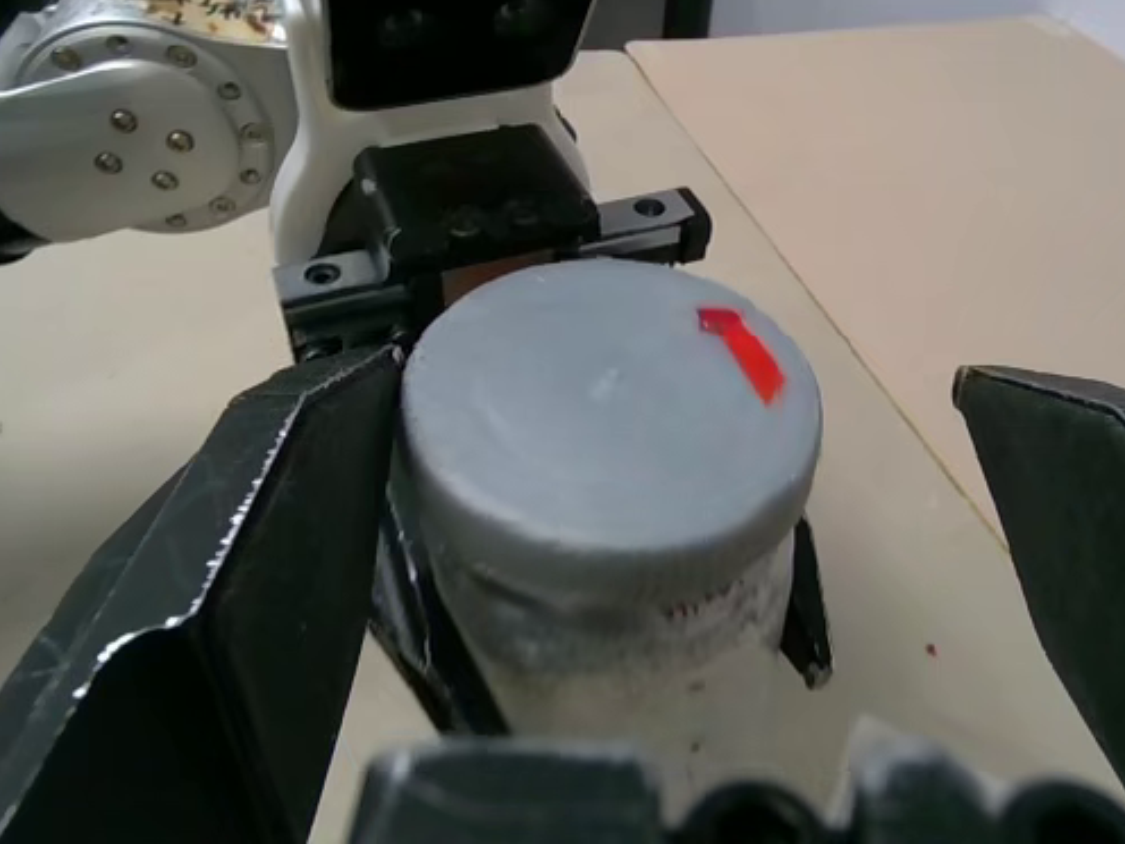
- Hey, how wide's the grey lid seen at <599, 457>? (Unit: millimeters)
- Roughly 44 mm.
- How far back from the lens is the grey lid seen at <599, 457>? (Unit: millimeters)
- Maybe 91 mm.
